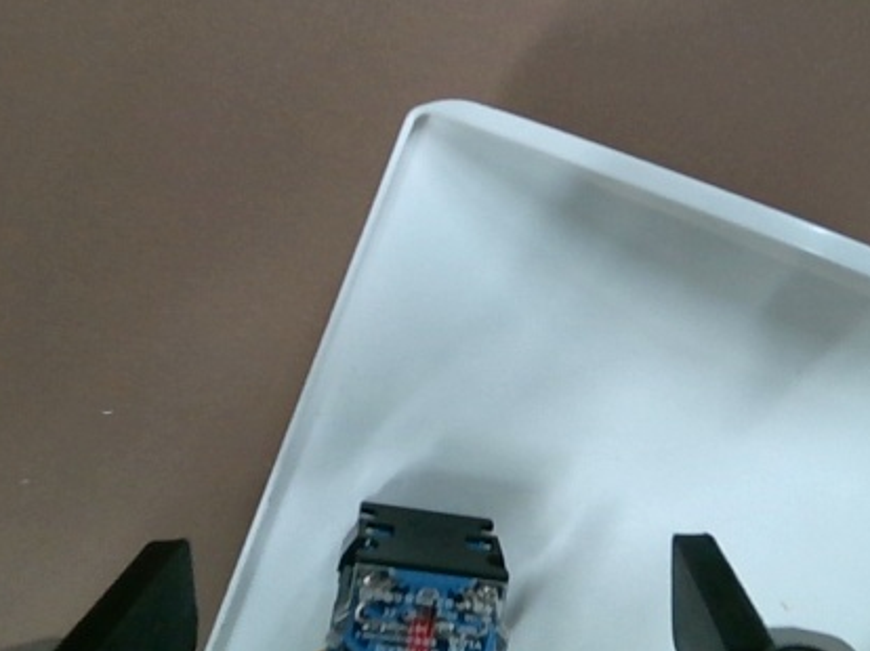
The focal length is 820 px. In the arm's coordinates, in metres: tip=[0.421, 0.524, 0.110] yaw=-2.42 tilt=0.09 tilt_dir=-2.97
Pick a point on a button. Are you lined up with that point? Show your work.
Button: pixel (417, 618)
Where the gripper would land: (430, 491)
Gap right in the image ≈ -0.003 m
Gap up in the image ≈ -0.016 m
Image right, in the arm's axes = (cos(yaw), sin(yaw)) = (cos(-2.42), sin(-2.42)) = (-0.751, -0.661)
Image up, in the arm's axes = (-sin(yaw), cos(yaw)) = (0.661, -0.751)
Move = gap right · image right + gap up · image up = -0.003 · (-0.751, -0.661) + (-0.016) · (0.661, -0.751) = (-0.008, 0.014) m
New position = tip + move = (0.421, 0.524) + (-0.008, 0.014) = (0.413, 0.538) m
Distance to move = √((-0.008)² + 0.014²) = 0.016 m
Lined up (within 0.02 m)? 0.016 < 0.02, so yes
